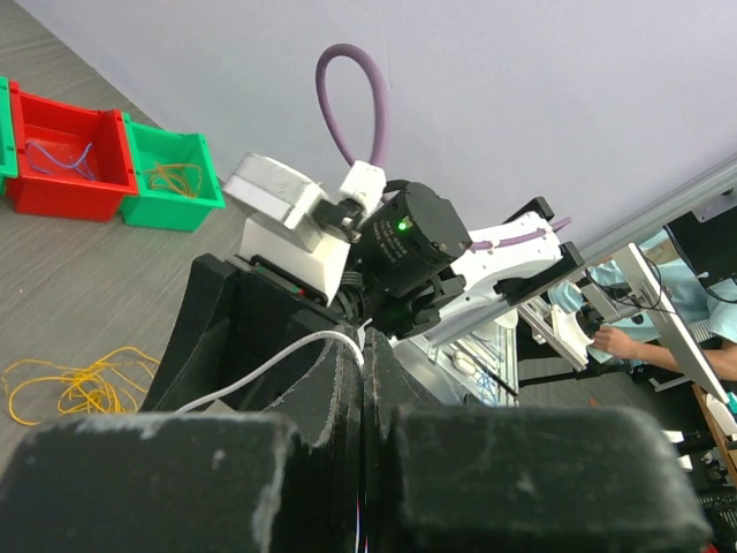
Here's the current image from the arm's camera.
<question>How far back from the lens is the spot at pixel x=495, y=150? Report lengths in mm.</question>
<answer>706 millimeters.</answer>
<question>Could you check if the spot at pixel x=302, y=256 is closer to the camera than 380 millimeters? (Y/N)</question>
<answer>Y.</answer>
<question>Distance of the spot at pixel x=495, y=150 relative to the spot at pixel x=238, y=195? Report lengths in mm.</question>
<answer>589 millimeters.</answer>
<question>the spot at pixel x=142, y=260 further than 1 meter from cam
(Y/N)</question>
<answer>N.</answer>
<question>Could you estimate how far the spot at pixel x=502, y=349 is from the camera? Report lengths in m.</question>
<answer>1.170 meters.</answer>
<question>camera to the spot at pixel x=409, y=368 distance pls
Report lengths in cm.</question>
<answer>86.7 centimeters.</answer>
